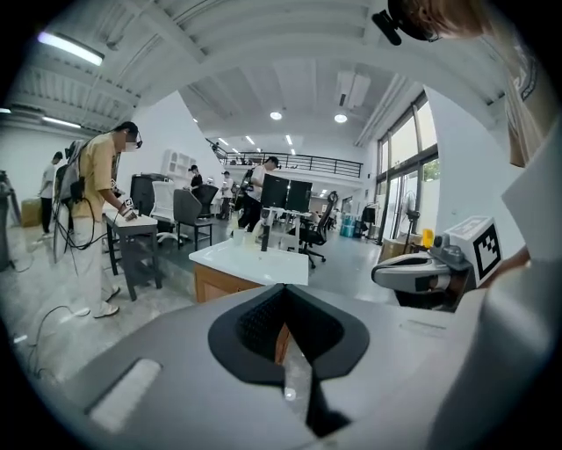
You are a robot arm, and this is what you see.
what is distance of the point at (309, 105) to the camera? It's roughly 4.4 m from the lens.
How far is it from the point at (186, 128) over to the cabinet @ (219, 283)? That's roughly 4.3 m.
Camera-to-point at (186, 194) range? About 1.3 m from the camera.
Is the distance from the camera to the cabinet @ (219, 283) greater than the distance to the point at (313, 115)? no
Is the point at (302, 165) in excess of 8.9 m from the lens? no
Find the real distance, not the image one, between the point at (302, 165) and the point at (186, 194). They're about 5.6 m apart.
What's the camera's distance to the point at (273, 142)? That's 6.2 m.
